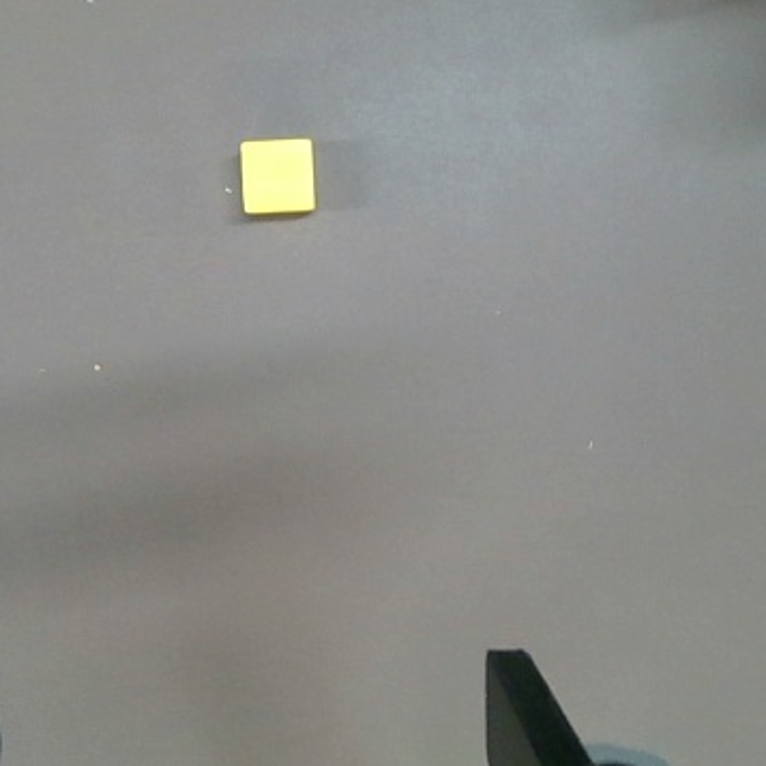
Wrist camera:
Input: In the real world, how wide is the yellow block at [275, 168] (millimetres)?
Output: Approximately 50mm.
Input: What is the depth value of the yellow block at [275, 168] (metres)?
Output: Approximately 0.585m.
